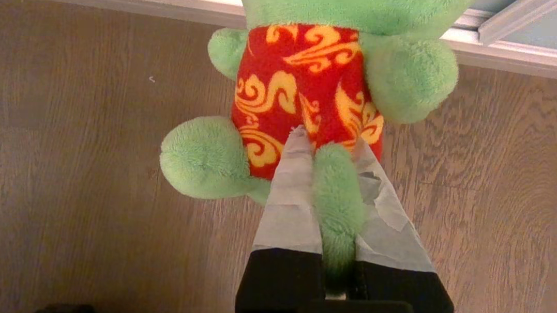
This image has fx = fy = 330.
The green frog @ (304, 73) sits 129 mm from the camera.
The spot at pixel (57, 25) sits 596 mm from the camera.
The spot at pixel (182, 34) sits 594 mm from the camera.
The spot at pixel (484, 19) sits 504 mm from the camera.
The spot at pixel (428, 125) sits 589 mm from the camera.
The spot at pixel (195, 220) sits 598 mm from the camera.
Straight-line distance, the green frog @ (304, 73) to the spot at pixel (2, 215): 693 mm.
